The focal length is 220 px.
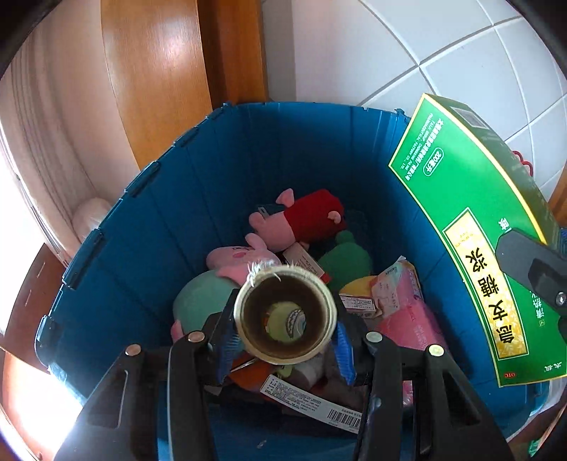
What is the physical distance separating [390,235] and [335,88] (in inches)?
16.61

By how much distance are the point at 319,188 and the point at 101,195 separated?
3.690 ft

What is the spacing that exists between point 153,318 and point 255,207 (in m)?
0.42

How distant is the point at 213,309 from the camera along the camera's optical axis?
207 millimetres

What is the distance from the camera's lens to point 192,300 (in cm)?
21.0

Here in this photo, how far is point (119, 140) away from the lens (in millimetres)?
642

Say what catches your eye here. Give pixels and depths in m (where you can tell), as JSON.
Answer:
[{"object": "open blue crate", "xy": [149, 227], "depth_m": 0.217}, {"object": "cardboard tube", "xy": [284, 316]}]

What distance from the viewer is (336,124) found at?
43.3cm

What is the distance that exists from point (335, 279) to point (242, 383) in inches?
8.81

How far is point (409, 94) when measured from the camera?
1.452 ft

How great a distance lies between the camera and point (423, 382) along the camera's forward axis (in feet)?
0.18

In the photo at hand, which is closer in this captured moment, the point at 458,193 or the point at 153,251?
the point at 458,193

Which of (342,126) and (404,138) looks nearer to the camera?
(404,138)

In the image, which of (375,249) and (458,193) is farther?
(375,249)

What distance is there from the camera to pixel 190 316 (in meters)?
0.20

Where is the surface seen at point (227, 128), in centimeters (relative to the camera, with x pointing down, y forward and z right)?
(-23.0, 39.7, -11.4)

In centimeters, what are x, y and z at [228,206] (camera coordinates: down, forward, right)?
(-6.9, 42.9, -11.1)

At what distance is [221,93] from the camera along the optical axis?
429mm
